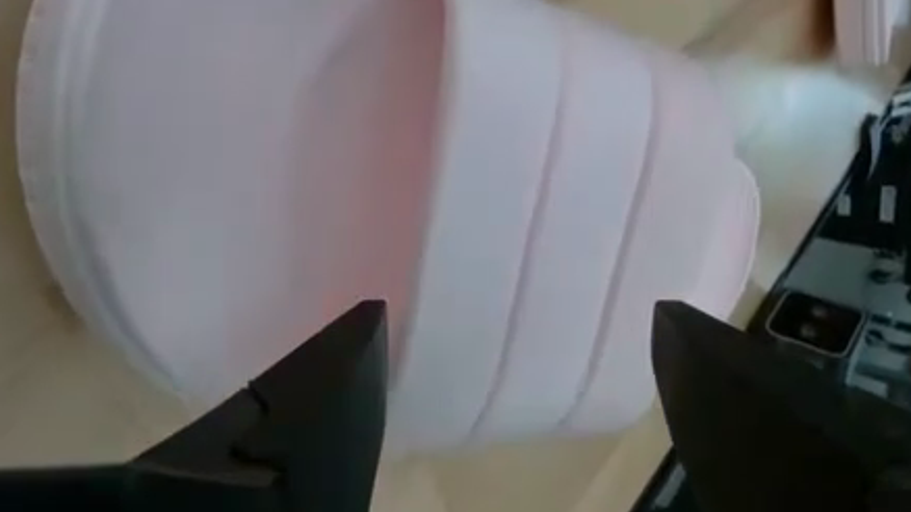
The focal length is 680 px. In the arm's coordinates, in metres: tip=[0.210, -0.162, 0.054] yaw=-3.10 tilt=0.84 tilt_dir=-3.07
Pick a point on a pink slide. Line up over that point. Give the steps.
Pink slide: pixel (327, 128)
Where the gripper would land: (463, 299)
Offset right in the image ≈ -0.004 m
Offset up in the image ≈ 0.027 m
Image right, in the arm's axes = (cos(yaw), sin(yaw)) = (cos(-3.10), sin(-3.10)) = (-0.999, -0.042)
Image up, in the arm's axes = (-sin(yaw), cos(yaw)) = (0.042, -0.999)
Move = offset right × image right + offset up × image up = -0.004 × (-0.999, -0.042) + 0.027 × (0.042, -0.999) = (0.005, -0.027) m
Goal = tip + move = (0.210, -0.162) + (0.005, -0.027) = (0.215, -0.189) m
Length of the move = √(0.005² + (-0.027)²) = 0.027 m
Lined up before moving (within 0.02 m)? 0.027 ≥ 0.02, so no
